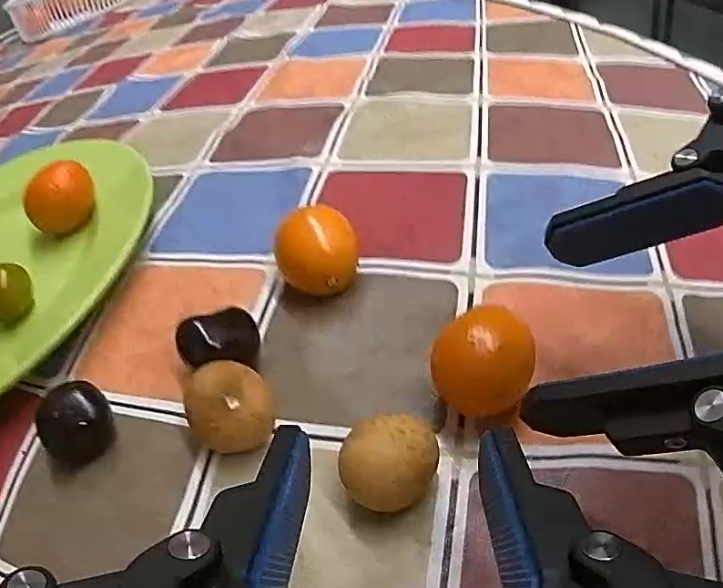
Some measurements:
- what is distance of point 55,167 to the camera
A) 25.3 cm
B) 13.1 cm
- A
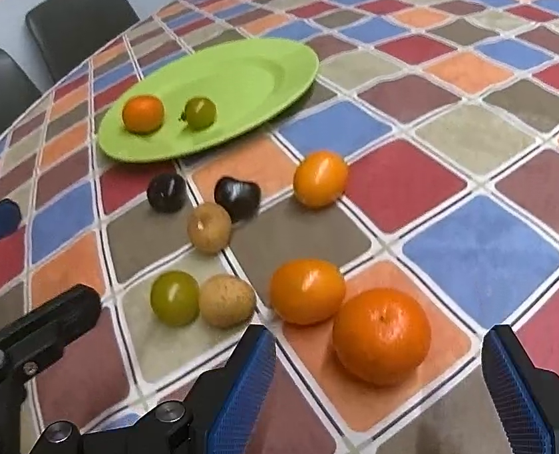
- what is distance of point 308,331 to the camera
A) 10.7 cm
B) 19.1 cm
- B
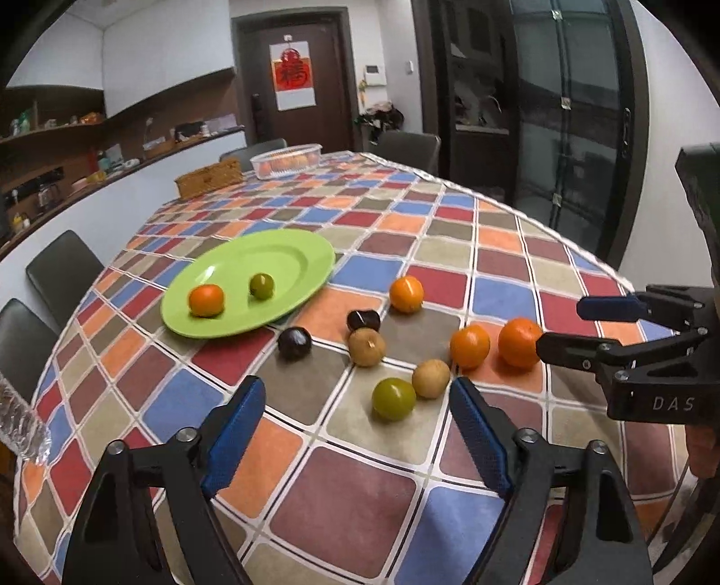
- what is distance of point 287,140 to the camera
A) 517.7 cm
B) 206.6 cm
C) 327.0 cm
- B
